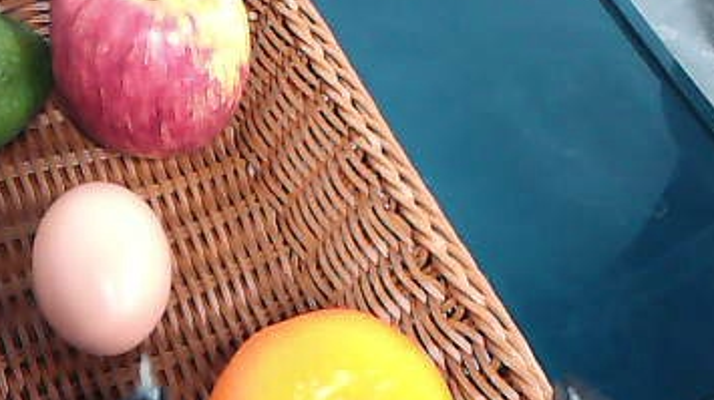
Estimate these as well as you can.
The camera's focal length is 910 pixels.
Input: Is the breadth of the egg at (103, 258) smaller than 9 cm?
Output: Yes.
